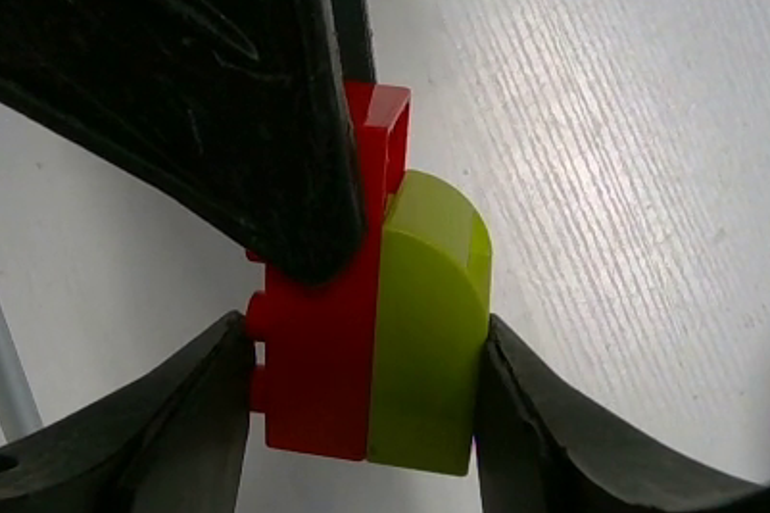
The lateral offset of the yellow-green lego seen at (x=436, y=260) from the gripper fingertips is 1.3 centimetres to the right.
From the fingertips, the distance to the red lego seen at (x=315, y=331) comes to 2.2 centimetres.
